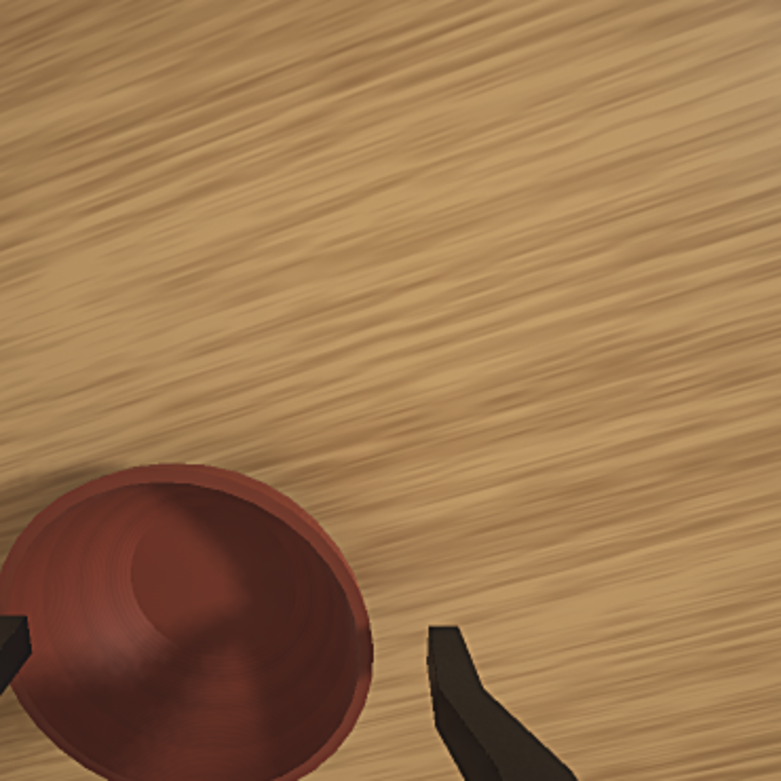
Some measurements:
Q1. whats the distance gripper tips -> the bowl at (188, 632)
Measure in m.
A1. 0.048 meters

Q2. whats the distance gripper tips -> pixel (744, 216)
Measure in m.
A2. 0.143 meters

